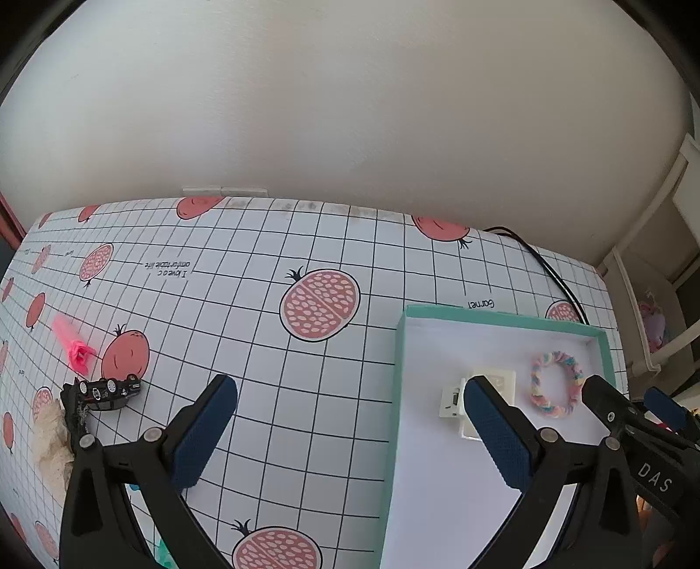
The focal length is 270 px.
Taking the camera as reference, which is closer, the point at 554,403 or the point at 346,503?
the point at 346,503

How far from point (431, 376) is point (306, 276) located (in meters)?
0.114

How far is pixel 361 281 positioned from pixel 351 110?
0.195 m

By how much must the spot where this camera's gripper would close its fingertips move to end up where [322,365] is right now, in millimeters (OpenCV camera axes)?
(-16, 11, 36)

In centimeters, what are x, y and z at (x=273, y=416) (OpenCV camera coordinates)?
(-4.6, 7.5, 14.6)

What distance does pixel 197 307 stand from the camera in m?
0.176

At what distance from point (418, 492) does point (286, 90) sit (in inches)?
14.86

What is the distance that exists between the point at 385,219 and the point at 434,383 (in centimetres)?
14.9

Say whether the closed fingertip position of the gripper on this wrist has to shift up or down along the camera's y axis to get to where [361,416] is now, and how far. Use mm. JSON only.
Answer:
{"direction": "down", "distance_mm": 41}

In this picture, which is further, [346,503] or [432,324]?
[432,324]

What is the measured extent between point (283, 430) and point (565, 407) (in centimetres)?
22.0

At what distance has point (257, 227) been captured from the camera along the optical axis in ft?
0.716

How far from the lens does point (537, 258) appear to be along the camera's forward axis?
0.747 ft

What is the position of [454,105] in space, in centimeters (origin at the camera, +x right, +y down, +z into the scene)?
(11.3, -20.0, 21.8)

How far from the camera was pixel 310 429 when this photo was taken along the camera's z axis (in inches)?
5.69

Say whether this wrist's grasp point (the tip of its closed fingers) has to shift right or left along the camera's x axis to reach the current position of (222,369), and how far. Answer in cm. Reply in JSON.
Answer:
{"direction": "left", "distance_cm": 8.2}

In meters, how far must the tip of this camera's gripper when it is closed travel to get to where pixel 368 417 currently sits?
0.048

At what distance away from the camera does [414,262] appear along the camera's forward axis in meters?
0.212

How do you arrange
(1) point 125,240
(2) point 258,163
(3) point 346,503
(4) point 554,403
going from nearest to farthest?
(3) point 346,503 < (4) point 554,403 < (1) point 125,240 < (2) point 258,163

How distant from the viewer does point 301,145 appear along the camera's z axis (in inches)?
10.99

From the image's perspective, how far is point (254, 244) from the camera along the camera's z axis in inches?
8.21

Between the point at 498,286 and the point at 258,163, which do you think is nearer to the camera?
the point at 498,286

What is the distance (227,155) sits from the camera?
0.285 meters

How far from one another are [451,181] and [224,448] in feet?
1.119

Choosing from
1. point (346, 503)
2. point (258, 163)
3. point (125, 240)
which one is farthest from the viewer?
point (258, 163)

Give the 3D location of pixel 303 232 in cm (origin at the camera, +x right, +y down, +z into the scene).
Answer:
(-3.8, -5.2, 22.0)

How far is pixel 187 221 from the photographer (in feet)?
0.713
